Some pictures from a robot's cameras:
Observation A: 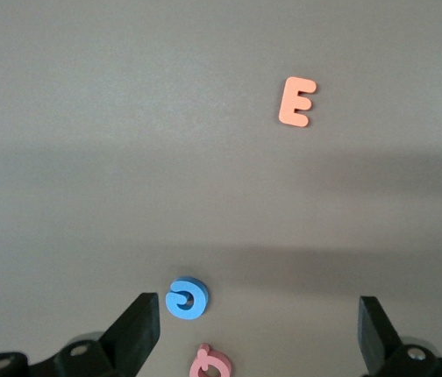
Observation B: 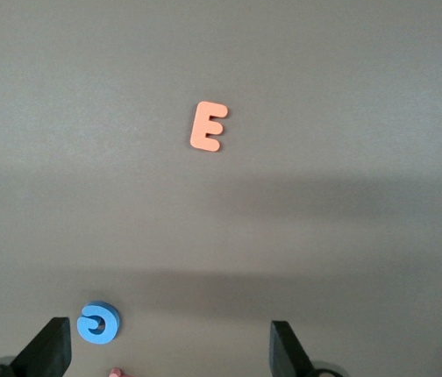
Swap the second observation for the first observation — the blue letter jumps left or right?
right
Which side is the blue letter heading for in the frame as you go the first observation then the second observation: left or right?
left
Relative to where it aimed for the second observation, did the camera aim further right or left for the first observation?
left
